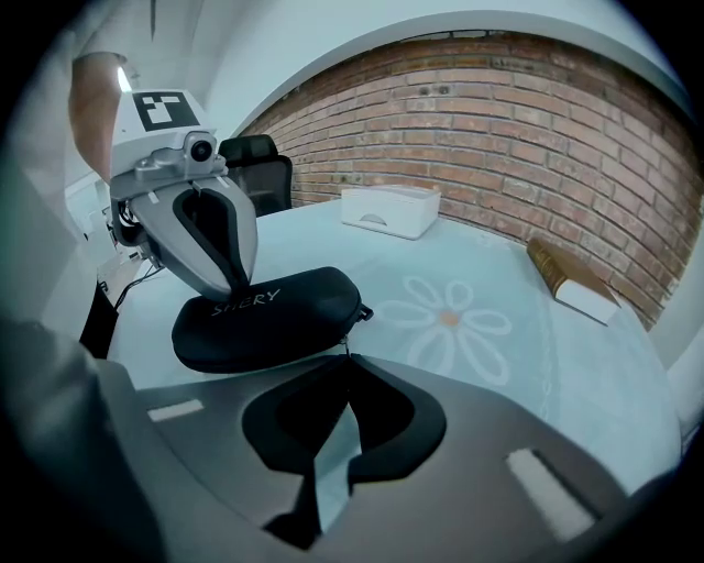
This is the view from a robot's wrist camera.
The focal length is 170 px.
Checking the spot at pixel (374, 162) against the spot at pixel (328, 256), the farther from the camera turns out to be the spot at pixel (374, 162).
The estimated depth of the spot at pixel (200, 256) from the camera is 3.2 inches.
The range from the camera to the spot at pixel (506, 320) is 6.2 inches.
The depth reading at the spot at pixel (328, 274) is 5.3 inches.
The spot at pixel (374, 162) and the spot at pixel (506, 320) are 28.3 inches apart.
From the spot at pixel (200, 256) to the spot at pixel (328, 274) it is 3.7 inches.
